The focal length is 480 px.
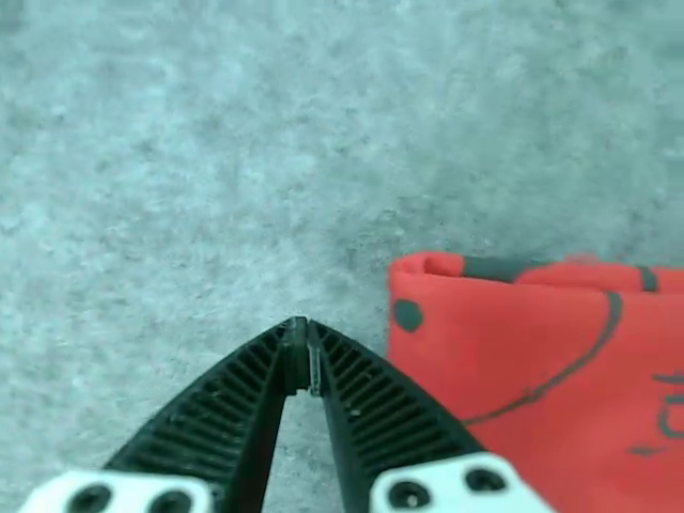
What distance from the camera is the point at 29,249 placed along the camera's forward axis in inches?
5.13

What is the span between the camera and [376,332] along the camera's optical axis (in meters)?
0.143

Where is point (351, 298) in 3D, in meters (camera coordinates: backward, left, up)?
(-0.139, -0.006, -0.013)

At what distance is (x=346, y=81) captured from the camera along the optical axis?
121 mm

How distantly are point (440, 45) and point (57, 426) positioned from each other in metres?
0.153

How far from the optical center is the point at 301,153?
126mm

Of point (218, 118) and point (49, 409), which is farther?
point (49, 409)

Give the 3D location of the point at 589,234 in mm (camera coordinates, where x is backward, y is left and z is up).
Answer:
(-136, -73, 5)

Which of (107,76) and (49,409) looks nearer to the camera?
(107,76)

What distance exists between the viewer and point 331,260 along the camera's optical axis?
0.443ft

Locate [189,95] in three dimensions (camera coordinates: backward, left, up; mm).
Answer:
(-120, 34, 38)

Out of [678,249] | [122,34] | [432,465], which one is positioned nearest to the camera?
[432,465]

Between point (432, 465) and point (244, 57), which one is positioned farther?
point (244, 57)

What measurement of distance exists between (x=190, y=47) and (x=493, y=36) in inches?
2.89

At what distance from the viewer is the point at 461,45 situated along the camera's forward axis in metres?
0.120

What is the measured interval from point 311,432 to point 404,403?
0.213ft

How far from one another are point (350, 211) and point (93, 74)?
71 millimetres

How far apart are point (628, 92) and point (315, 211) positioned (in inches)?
3.39

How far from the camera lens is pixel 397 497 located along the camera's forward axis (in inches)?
2.89

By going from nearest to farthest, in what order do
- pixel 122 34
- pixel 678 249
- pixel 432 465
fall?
pixel 432 465 → pixel 122 34 → pixel 678 249

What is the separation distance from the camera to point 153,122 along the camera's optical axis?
12.2 centimetres

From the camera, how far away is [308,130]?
12.4 cm

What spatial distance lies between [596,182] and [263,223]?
9.1 centimetres
